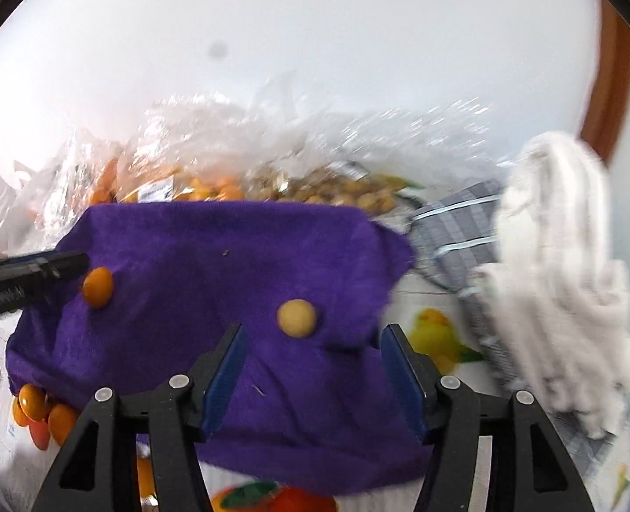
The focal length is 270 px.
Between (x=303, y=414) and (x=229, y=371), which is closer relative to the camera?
(x=229, y=371)

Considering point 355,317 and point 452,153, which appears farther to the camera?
point 452,153

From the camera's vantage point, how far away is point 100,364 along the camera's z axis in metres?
0.158

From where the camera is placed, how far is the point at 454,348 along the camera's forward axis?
0.191 m

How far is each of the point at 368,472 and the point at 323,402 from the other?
2.33 inches

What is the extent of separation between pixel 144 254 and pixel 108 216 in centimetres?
7.5

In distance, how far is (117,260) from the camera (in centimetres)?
23.2

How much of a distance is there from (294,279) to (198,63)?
0.968 feet

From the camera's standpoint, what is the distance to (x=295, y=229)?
0.247 m

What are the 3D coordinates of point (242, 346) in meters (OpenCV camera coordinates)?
(-0.029, 0.037, 0.103)

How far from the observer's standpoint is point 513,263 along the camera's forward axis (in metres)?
0.185

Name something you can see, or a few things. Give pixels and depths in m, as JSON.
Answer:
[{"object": "grey checked cloth", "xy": [453, 233], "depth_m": 0.223}, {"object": "kumquat", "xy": [97, 287], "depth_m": 0.182}, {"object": "small tan-yellow fruit", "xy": [296, 319], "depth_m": 0.180}]

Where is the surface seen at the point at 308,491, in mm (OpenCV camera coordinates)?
(-4, 144, 119)

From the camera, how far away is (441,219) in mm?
233

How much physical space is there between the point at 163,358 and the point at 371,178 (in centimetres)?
26.6

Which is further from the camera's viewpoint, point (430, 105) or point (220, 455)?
point (430, 105)

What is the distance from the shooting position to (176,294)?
211 millimetres

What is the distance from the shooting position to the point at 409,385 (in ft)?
0.252
